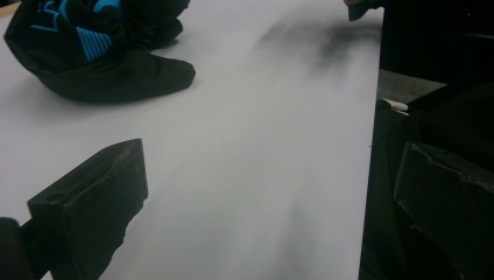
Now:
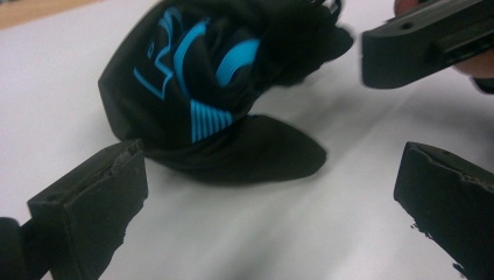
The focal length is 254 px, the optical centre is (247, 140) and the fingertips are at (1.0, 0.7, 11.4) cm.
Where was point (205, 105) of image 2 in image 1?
[88, 29]
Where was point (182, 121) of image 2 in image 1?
[75, 45]
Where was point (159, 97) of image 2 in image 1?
[53, 31]
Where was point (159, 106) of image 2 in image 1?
[55, 39]
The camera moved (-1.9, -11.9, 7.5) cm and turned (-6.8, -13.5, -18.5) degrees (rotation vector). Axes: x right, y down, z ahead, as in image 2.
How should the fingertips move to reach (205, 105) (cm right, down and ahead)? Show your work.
Same point in image 1: (88, 29)
Lens distortion: small
With the camera's turn undone = (88, 29) rotated by (6.8, 13.5, 18.5) degrees = (198, -31)
Parallax in y = -31 - 105 = -136 px
Pixels from centre = -31 - 140 = -171 px
Depth = (focal length · move down - pixels from centre · move ahead) / parallax = (254 · (-11.9) - (-171) · 7.5) / (-136) = (-3022.6 - (-1282.5)) / (-136) = -1740.1 / (-136) = 12.8 cm
Right of the camera = (x - centre x) · depth / focal length = (205 - 247) · 12.8 / 254 = -2.1 cm
Down from the camera = (y - centre y) · depth / focal length = (105 - 140) · 12.8 / 254 = -1.8 cm
From the fingertips = (right, down, depth) - fingertips = (-2.1, -1.8, 12.8) - (1.0, 0.7, 11.4) = (-3.1, -2.5, 1.4) cm
If I closed now, would that point be between the fingertips? no
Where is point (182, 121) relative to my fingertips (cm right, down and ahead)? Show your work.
Same point in image 1: (75, 45)
Lens distortion: small
With the camera's turn undone = (75, 45) rotated by (6.8, 13.5, 18.5) degrees = (183, -18)
Parallax in y = -18 - 121 = -139 px
Pixels from centre = -18 - 140 = -158 px
Depth = (focal length · move down - pixels from centre · move ahead) / parallax = (254 · (-11.9) - (-158) · 7.5) / (-139) = (-3022.6 - (-1185)) / (-139) = -1837.6 / (-139) = 13.2 cm
Right of the camera = (x - centre x) · depth / focal length = (182 - 247) · 13.2 / 254 = -3.4 cm
Down from the camera = (y - centre y) · depth / focal length = (121 - 140) · 13.2 / 254 = -1.0 cm
From the fingertips = (right, down, depth) - fingertips = (-3.4, -1.0, 13.2) - (1.0, 0.7, 11.4) = (-4.4, -1.7, 1.8) cm
If I closed now, would that point be between the fingertips? no
